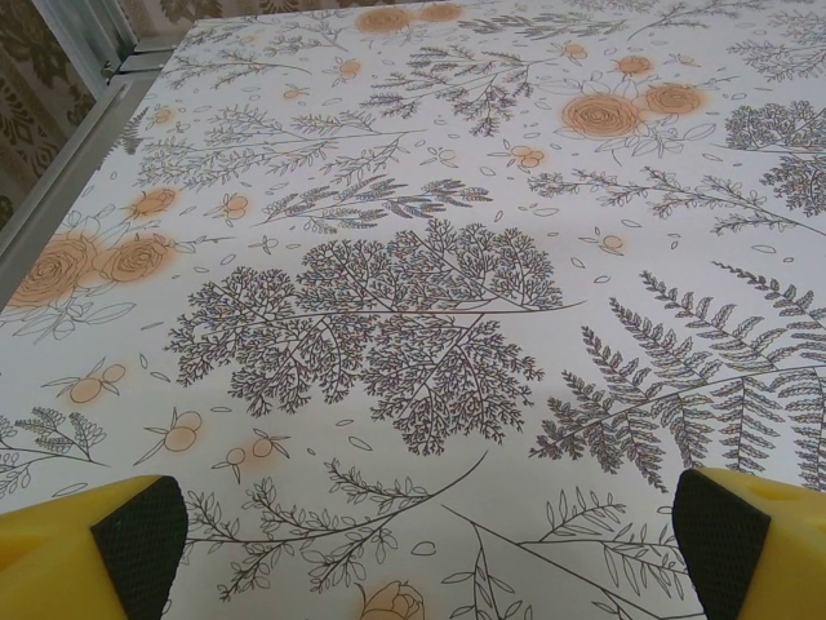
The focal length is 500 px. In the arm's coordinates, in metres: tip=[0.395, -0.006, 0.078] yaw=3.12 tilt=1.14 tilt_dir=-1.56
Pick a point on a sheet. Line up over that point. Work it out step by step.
Sheet: at (422, 280)
Going straight down, the gripper lands at: (443, 571)
Offset right in the picture ≈ -0.004 m
Offset up in the picture ≈ 0.108 m
Picture right, in the arm's axes = (cos(yaw), sin(yaw)) = (cos(3.12), sin(3.12)) = (-1.000, 0.022)
Picture up, in the arm's axes = (-sin(yaw), cos(yaw)) = (-0.022, -1.000)
Move = offset right * picture right + offset up * picture up = -0.004 * (-1.000, 0.022) + 0.108 * (-0.022, -1.000) = (0.002, -0.108) m
New position = tip + move = (0.395, -0.006) + (0.002, -0.108) = (0.397, -0.114) m
Distance to move = sqrt(0.002^2 + (-0.108)^2) = 0.108 m
Lined up before the move (within 0.02 m)? 0.108 >= 0.02, so no
